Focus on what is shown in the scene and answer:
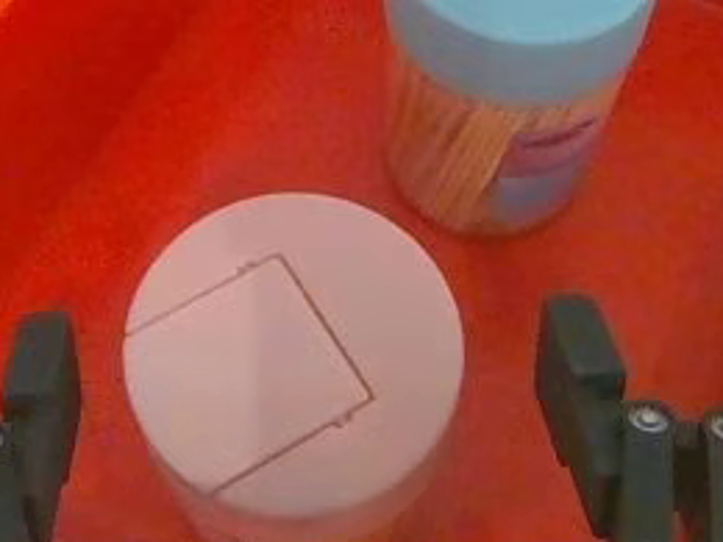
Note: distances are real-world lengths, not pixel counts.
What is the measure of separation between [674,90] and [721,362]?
6.8cm

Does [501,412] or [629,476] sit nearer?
[629,476]

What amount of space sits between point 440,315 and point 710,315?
0.114 metres

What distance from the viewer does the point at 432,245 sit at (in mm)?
256

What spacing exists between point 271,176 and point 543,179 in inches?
2.71

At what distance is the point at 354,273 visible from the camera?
162 mm

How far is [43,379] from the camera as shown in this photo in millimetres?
159

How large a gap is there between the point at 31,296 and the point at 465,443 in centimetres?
10.3

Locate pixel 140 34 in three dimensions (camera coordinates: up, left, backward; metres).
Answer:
(0.057, 0.054, -0.257)

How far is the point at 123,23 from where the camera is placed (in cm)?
24.7

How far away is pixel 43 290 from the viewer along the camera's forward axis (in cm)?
25.2

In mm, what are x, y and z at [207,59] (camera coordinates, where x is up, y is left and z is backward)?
(55, 40, -278)

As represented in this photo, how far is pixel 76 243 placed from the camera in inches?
10.10

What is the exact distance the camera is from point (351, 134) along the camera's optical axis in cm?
27.0

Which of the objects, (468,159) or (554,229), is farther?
(554,229)

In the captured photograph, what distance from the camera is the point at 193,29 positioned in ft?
0.918

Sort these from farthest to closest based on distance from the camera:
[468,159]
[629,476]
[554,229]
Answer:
1. [554,229]
2. [468,159]
3. [629,476]

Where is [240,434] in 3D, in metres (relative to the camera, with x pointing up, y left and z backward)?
(-0.022, 0.017, -0.153)

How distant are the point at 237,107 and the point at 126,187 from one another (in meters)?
0.035

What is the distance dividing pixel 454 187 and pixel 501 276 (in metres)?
0.029

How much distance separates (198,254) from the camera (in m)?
0.164

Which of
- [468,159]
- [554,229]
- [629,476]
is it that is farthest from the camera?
[554,229]
